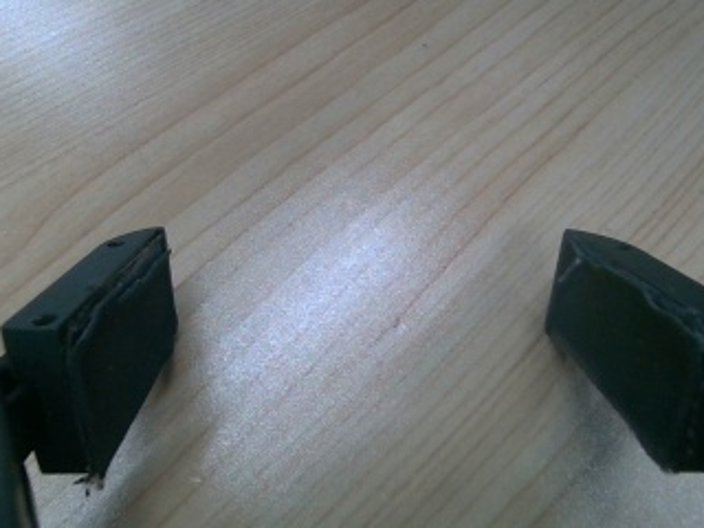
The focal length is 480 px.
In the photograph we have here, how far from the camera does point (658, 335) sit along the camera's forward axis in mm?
72

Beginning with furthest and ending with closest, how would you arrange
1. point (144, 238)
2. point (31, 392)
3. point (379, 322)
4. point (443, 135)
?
point (443, 135)
point (379, 322)
point (144, 238)
point (31, 392)

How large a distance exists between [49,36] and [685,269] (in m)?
0.181

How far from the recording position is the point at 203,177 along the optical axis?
0.118 meters

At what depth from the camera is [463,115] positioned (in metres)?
0.131

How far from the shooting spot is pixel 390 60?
0.138 m

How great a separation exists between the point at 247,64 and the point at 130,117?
0.036m

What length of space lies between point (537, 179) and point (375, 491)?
8.5 cm

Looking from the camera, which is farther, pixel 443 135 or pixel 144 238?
pixel 443 135

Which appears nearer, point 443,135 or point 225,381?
point 225,381

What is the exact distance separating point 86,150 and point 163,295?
5.8 cm

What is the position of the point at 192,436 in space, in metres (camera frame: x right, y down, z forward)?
(-0.032, 0.034, 0.093)

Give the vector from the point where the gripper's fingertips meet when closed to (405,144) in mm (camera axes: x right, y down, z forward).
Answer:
(9, -33, 14)

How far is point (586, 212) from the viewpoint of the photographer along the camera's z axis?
0.395ft

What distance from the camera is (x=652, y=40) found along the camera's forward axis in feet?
0.483

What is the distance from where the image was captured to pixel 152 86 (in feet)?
0.424

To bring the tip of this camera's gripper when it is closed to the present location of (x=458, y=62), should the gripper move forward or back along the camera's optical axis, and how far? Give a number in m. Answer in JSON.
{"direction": "forward", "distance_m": 0.027}

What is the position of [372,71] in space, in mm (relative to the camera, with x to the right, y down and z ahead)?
(6, -55, 136)

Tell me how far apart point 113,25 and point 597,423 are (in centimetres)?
16.5

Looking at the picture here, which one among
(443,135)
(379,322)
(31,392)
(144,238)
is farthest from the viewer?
(443,135)

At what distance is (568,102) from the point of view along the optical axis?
0.135 m

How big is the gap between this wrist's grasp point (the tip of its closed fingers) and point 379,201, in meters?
0.019

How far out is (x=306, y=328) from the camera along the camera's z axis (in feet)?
0.340

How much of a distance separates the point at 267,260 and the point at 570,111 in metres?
0.093

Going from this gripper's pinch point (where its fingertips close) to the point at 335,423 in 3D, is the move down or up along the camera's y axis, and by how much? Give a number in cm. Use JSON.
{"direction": "down", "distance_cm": 3.0}

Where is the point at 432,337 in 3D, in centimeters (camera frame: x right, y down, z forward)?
(1.7, 1.6, 10.5)
